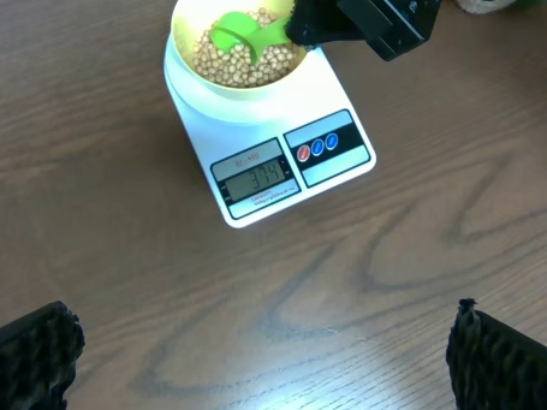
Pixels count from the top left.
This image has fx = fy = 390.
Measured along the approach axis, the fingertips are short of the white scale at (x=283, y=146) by 27.0 cm.
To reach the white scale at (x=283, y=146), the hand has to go right.
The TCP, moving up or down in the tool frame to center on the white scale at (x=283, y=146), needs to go 4.6 cm down.
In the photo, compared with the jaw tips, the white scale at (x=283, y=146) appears higher.
